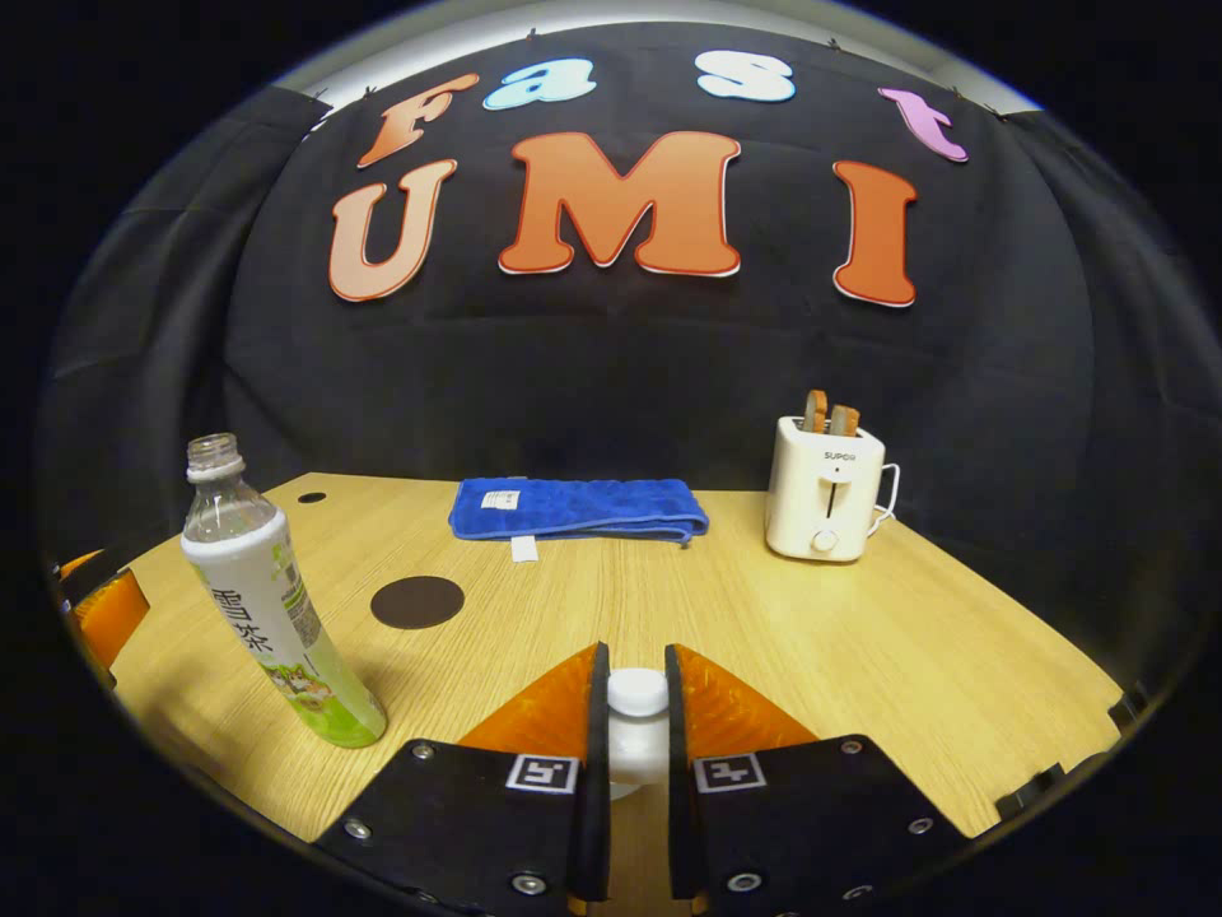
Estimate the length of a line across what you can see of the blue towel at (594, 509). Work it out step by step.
Physical size ≈ 34.4 cm
Edges: (453, 507), (702, 511)
Apparent size = √((702 - 453)² + (511 - 507)²) = 249 px
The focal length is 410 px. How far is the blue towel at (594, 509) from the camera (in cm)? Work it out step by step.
Depth = focal length · physical size / apparent size = 410 · 34.4 / 249 = 56.6 cm
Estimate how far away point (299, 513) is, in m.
0.51
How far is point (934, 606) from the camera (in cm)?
31.3
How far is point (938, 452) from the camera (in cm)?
60.9
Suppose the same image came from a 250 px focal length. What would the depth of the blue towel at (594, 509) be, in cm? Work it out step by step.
Depth = focal length · physical size / apparent size = 250 · 34.4 / 249 = 34.5 cm
